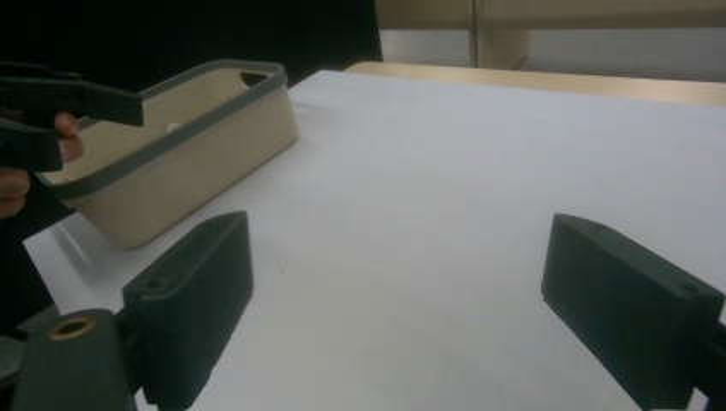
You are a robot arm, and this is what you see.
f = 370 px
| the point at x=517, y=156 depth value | 354 millimeters |
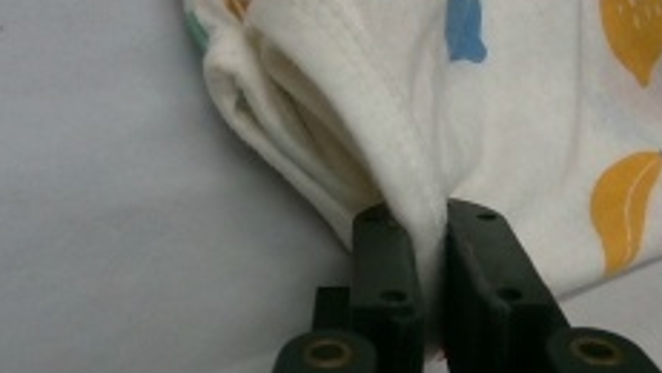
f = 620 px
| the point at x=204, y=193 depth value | 109 millimeters |
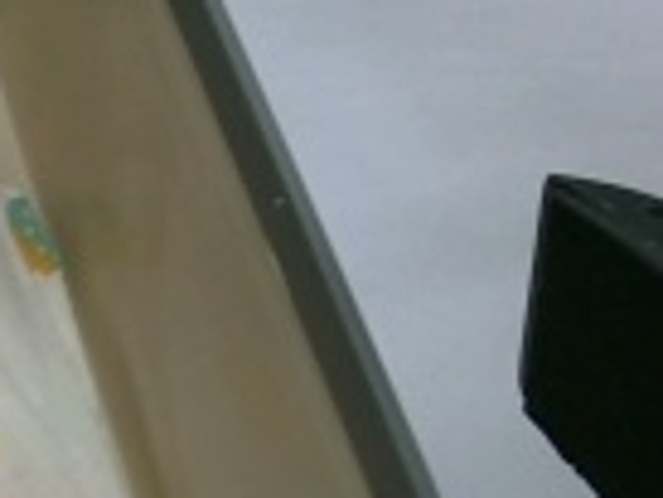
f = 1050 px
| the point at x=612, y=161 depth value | 406 millimeters |
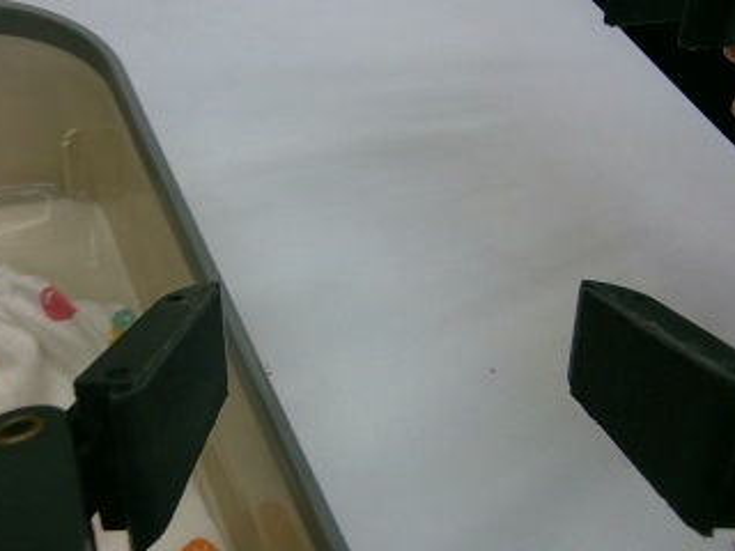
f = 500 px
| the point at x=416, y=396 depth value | 256 millimeters |
